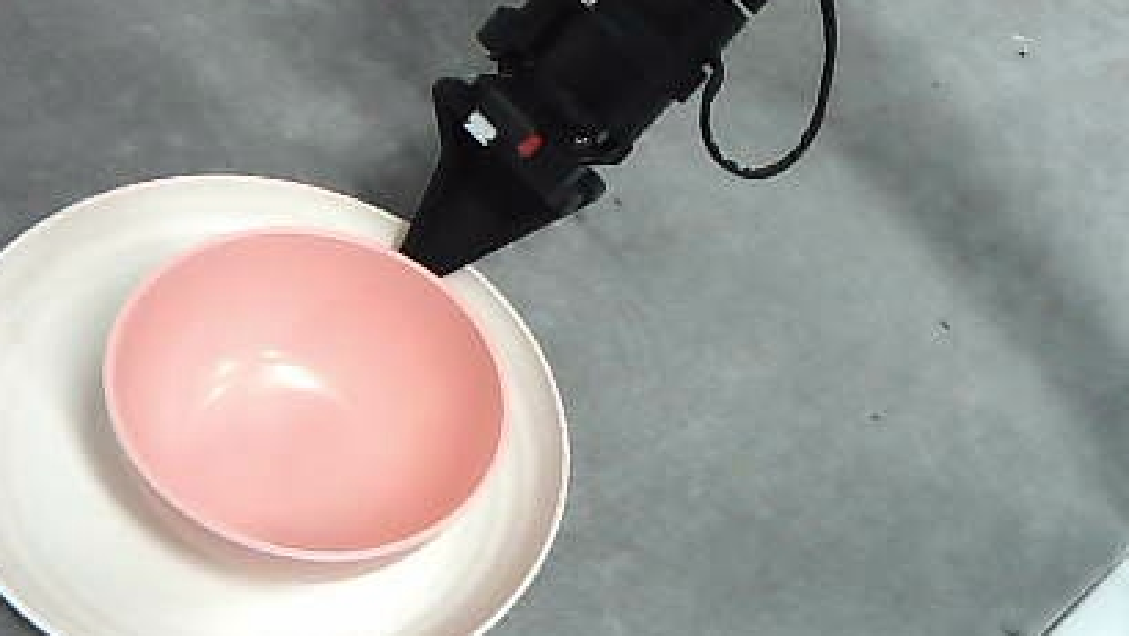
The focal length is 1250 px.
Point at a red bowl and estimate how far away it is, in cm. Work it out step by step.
Location: (304, 392)
Edges: (106, 393), (502, 393)
Size in pixels = 502 - 106 = 396 px
Actual size ~ 12.8 cm
Depth = focal length * actual size / size in pixels = 1250 * 12.8 / 396 = 40.4 cm
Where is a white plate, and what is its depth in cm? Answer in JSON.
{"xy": [20, 516], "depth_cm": 37.6}
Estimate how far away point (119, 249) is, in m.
0.443
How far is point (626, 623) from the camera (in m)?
0.437
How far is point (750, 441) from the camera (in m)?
0.504
